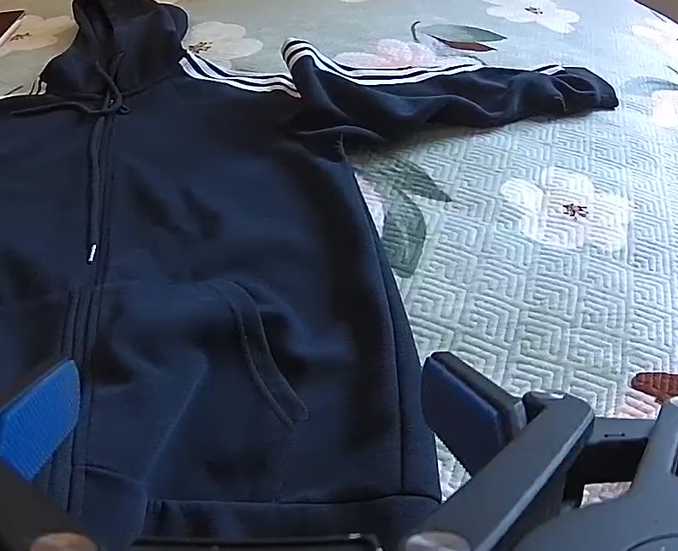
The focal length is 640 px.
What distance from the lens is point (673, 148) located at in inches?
29.45

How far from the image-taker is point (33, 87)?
762mm

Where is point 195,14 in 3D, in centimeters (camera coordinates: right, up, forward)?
(-24.2, 44.6, 99.9)

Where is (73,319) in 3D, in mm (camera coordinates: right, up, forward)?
(-225, -42, 507)

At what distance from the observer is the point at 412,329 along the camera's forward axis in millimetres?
533

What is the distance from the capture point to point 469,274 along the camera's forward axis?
0.582m

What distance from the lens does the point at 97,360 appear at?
1.513 feet

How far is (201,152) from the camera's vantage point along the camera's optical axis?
709 millimetres

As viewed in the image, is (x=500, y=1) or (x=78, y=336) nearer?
(x=78, y=336)

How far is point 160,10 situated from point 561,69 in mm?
613

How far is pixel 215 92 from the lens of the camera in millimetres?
785

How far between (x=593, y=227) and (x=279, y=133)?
375 mm

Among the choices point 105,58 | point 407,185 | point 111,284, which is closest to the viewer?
point 111,284

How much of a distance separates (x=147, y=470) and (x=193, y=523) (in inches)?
1.87

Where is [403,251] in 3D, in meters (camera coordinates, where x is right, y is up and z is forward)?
(0.061, 0.022, 0.599)

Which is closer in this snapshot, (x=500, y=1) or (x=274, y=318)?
(x=274, y=318)

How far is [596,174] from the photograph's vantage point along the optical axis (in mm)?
696

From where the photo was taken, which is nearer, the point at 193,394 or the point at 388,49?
the point at 193,394

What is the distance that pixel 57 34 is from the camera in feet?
3.030

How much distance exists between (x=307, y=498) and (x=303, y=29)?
2.483 ft

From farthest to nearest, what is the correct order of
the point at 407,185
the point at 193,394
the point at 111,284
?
the point at 407,185 → the point at 111,284 → the point at 193,394

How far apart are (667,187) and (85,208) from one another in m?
0.671

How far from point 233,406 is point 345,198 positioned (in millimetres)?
258
